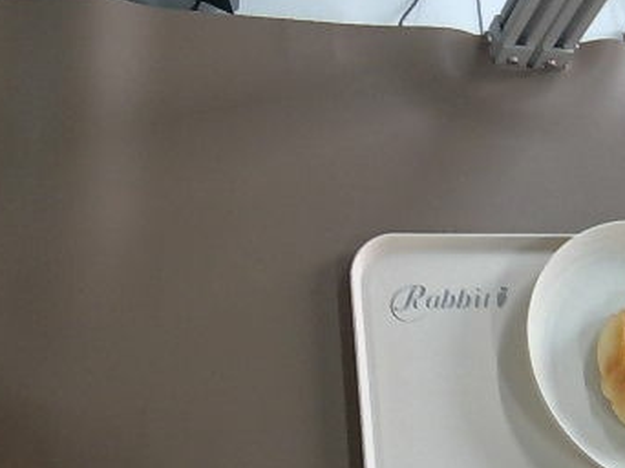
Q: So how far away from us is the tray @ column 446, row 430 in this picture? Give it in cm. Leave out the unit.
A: 54.7
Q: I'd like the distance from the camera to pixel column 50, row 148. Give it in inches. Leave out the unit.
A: 23.7
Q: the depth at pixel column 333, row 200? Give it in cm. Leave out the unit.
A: 61.6
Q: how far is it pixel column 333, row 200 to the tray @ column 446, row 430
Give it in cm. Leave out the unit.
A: 18.3
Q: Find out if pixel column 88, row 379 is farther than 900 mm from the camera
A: nope
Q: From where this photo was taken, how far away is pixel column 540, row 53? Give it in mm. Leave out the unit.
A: 679
